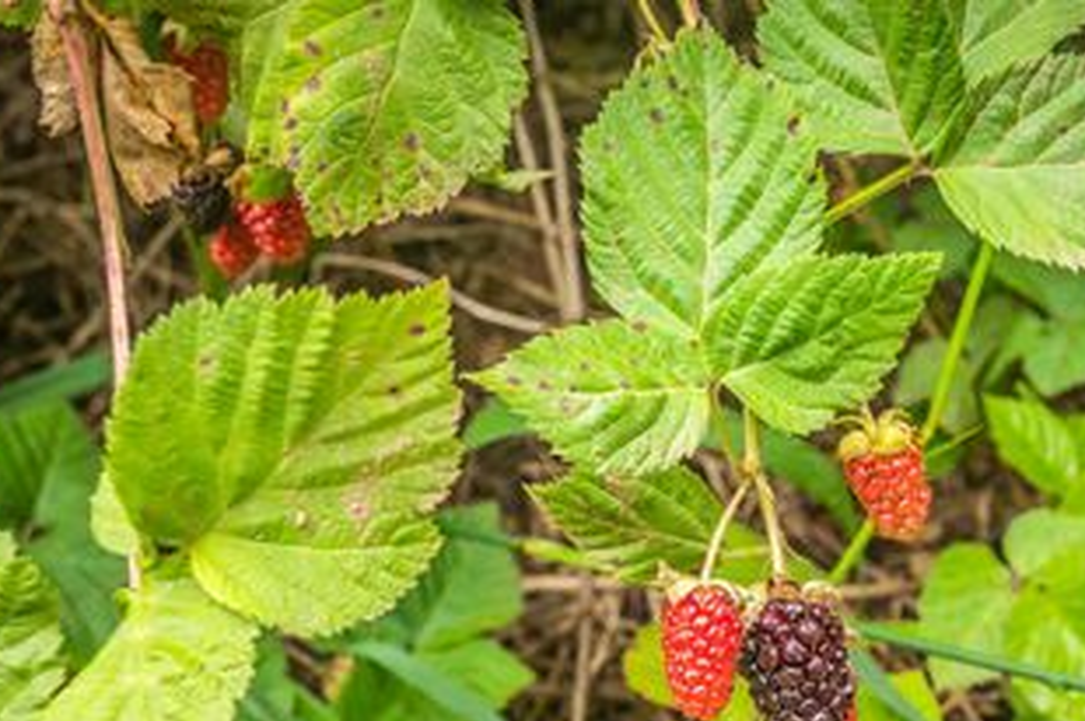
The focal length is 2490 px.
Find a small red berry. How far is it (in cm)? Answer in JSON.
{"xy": [701, 649], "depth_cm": 36.4}
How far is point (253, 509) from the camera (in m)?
0.39
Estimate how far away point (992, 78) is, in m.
0.39
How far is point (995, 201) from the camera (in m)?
0.39
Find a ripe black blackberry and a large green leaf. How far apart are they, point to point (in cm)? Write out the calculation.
Ripe black blackberry: at (799, 666), depth ≈ 36.4 cm
Large green leaf: at (292, 449), depth ≈ 38.5 cm
Offset in the image plane ≈ 8.5 cm
Depth offset = 38.5 - 36.4 = 2.1 cm
Straight-line distance = √(offset in the image plane² + depth offset²) = √(8.5² + 2.1²) = 8.8 cm
